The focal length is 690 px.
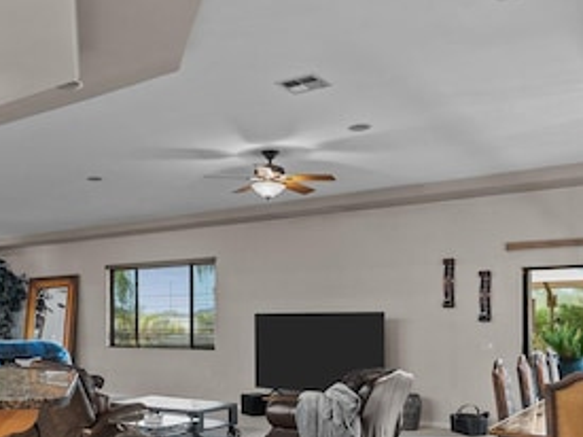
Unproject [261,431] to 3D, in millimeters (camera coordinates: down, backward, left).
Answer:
(2585, -8138, 361)

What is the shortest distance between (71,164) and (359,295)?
414 centimetres

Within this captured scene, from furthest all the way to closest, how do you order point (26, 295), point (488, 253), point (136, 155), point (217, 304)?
1. point (26, 295)
2. point (217, 304)
3. point (488, 253)
4. point (136, 155)

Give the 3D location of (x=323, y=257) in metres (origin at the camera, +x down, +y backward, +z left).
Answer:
(0.54, -9.35, -0.38)

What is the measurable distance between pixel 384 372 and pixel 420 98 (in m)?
2.29

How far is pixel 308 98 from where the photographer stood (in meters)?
5.17

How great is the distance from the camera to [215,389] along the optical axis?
10.00 metres

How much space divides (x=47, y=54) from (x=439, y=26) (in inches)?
83.6

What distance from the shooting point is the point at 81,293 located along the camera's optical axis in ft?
37.6

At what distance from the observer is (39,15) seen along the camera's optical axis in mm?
2791

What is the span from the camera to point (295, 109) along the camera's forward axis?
5.39 m

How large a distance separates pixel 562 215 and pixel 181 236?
5.18m

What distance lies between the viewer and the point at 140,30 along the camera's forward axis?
314cm

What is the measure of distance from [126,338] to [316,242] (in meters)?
3.82

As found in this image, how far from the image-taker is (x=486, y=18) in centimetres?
402

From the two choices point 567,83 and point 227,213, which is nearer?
point 567,83

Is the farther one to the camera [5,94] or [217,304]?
[217,304]

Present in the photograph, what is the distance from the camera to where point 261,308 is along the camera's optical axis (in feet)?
31.9

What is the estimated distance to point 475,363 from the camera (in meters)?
8.33

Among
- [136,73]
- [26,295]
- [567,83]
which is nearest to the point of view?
[136,73]

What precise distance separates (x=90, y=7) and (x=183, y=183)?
4959mm

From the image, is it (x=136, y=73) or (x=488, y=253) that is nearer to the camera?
(x=136, y=73)

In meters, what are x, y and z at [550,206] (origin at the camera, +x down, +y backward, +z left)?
(-0.07, -8.13, -2.72)
